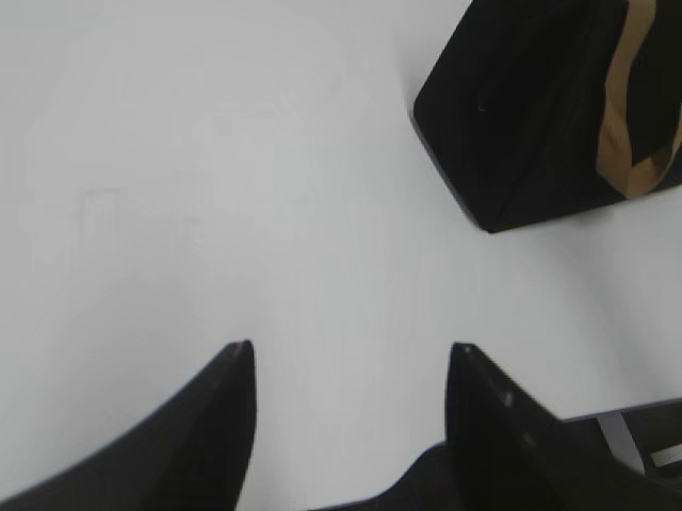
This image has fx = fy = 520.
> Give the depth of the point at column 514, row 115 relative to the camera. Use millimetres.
339
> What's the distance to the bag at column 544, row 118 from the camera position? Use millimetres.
317
